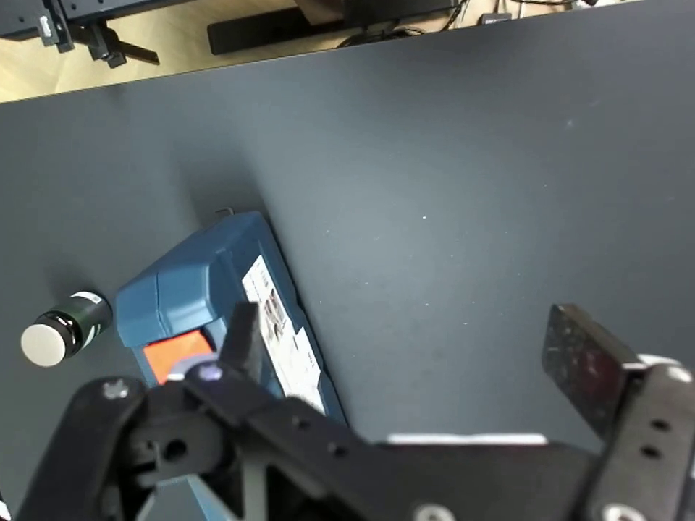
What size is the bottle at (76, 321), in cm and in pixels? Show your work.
Physical size ≈ 13.1 cm
Edges: (26, 356), (107, 301)
Size in pixels = √((107 - 26)² + (356 - 301)²) = 98 px
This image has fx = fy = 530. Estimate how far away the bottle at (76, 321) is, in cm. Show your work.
Distance = focal length · physical size / size in pixels = 530 · 13.1 / 98 = 70.8 cm
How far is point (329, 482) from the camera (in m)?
0.078
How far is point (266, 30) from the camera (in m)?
1.347
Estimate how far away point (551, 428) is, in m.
0.728
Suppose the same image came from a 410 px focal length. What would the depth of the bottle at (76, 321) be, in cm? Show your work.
Distance = focal length · physical size / size in pixels = 410 · 13.1 / 98 = 54.8 cm
